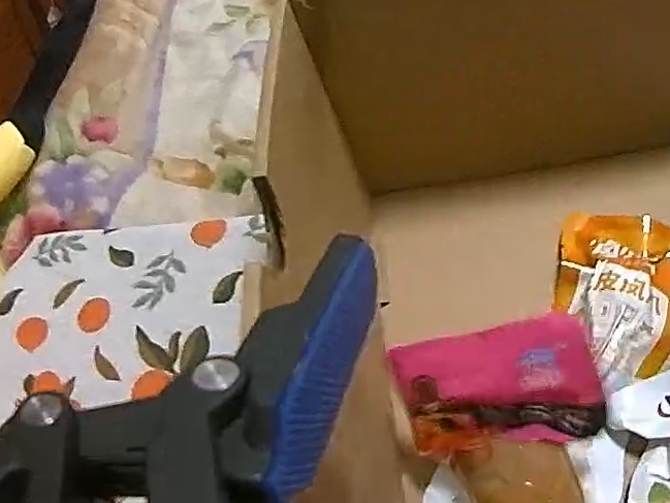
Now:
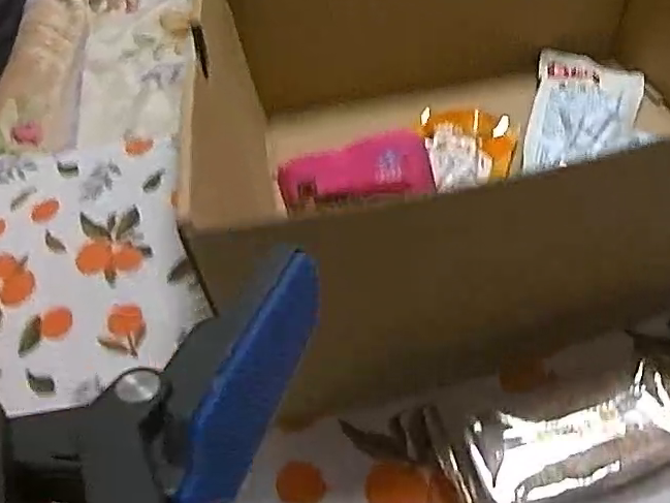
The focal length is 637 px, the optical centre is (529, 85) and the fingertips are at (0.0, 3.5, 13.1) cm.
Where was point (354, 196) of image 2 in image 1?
[494, 408]
